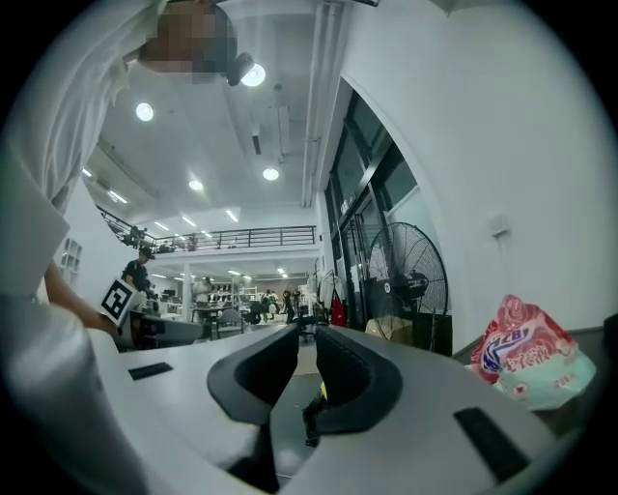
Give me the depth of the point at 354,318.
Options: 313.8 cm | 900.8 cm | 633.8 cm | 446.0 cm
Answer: 313.8 cm
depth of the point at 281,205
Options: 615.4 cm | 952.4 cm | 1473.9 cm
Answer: 615.4 cm
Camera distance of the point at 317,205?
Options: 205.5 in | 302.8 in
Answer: 205.5 in
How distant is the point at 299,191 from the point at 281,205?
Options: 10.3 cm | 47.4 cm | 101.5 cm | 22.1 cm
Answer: 101.5 cm
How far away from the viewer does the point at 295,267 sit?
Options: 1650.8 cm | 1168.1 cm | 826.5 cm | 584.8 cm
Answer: 584.8 cm
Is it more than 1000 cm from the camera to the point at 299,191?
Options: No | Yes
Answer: No
